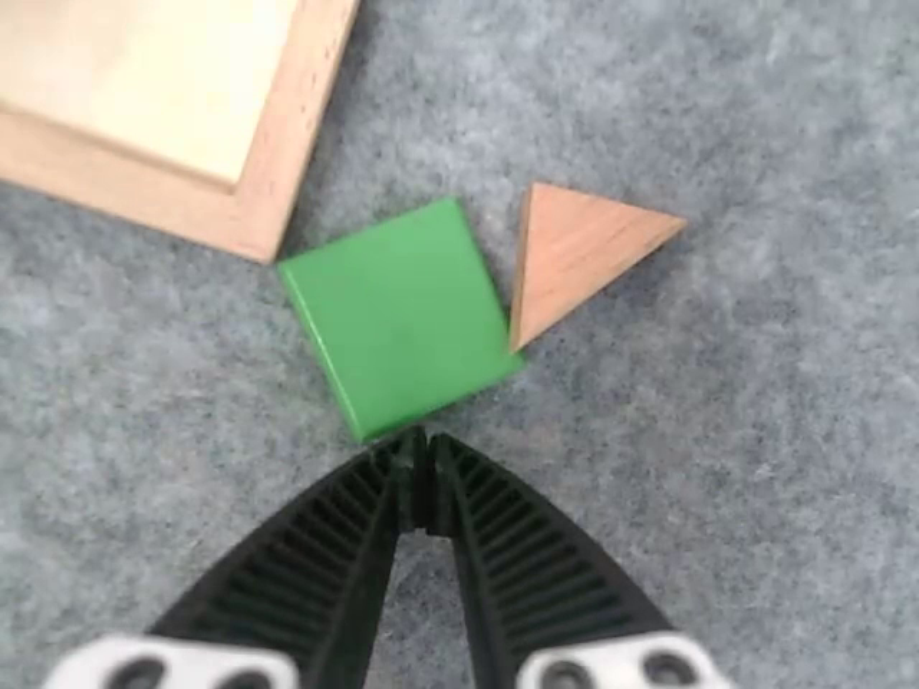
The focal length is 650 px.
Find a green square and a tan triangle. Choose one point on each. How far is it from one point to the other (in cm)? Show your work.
Green square: pixel (397, 305), depth ≈ 11.9 cm
Tan triangle: pixel (582, 240), depth ≈ 12.6 cm
Difference across the image ≈ 3.8 cm
Depth difference = 12.6 - 11.9 = 0.7 cm
Distance = sqrt(difference across the image^2 + depth difference^2) = sqrt(3.8^2 + 0.7^2) = 3.9 cm
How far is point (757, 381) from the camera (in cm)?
14.4
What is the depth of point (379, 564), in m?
0.102
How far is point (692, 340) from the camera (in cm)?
14.1
